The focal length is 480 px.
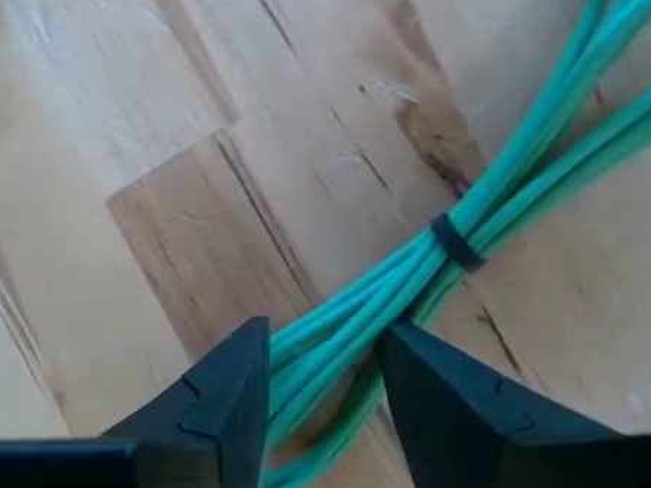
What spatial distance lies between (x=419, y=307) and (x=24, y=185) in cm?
10.7

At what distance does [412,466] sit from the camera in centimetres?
8.9

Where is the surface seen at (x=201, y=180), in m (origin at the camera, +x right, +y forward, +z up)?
(-0.031, 0.116, 0.016)

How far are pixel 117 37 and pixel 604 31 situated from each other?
10.6 centimetres

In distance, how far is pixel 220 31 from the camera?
0.109m

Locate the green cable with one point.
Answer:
(456, 244)

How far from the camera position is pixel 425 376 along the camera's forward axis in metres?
0.080

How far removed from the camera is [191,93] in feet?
0.370

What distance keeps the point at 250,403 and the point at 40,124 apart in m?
0.094

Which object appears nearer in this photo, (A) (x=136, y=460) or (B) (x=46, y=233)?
(A) (x=136, y=460)

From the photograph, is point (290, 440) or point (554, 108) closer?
point (554, 108)

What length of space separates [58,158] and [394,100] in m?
0.086

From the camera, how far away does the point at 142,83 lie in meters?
0.114

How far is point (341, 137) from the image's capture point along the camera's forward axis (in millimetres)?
110

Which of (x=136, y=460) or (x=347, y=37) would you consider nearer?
(x=136, y=460)

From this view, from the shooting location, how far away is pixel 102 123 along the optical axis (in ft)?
0.382

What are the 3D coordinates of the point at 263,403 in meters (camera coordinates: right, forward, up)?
(-0.012, 0.089, -0.030)

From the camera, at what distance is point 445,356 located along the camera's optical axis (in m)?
0.084
